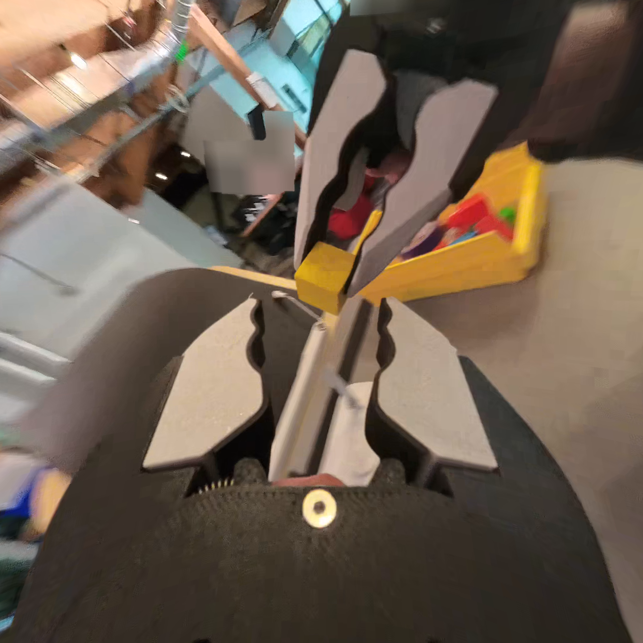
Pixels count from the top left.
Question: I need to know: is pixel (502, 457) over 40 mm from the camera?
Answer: yep

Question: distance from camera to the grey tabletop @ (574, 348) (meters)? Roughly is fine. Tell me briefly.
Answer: The distance between the lens and the grey tabletop @ (574, 348) is 0.27 m.

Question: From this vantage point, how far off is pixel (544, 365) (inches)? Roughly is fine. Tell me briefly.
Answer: Along the camera's viewing axis, pixel (544, 365) is 11 in out.

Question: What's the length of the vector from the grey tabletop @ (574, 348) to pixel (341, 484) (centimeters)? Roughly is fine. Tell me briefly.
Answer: Taking depth into account, the grey tabletop @ (574, 348) and pixel (341, 484) are 28 cm apart.

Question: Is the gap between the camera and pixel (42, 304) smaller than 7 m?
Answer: yep

